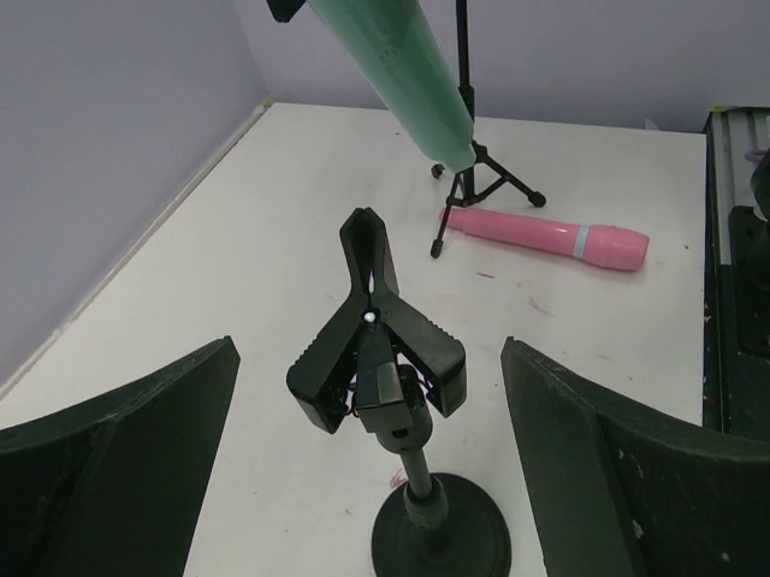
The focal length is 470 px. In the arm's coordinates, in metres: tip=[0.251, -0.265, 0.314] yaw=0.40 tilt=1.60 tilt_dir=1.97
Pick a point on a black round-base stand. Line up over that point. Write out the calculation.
Black round-base stand: pixel (472, 546)
Spot straight below the gripper: (368, 353)
Offset right in the image ≈ 0.020 m
Offset up in the image ≈ 0.010 m, after correcting for the viewing angle (in raw pixels, the point is below the landing spot)
Image right, in the arm's axes = (cos(yaw), sin(yaw)) = (cos(0.40), sin(0.40)) = (0.921, 0.389)
Image up, in the arm's axes = (-sin(yaw), cos(yaw)) = (-0.389, 0.921)
Move = offset right × image right + offset up × image up = 0.020 × (0.921, 0.389) + 0.010 × (-0.389, 0.921) = (0.015, 0.017) m
Goal = tip + move = (0.251, -0.265) + (0.015, 0.017) = (0.266, -0.248) m
Distance to move = √(0.015² + 0.017²) = 0.023 m
Lined up before moving (within 0.02 m)? 0.023 ≥ 0.02, so no
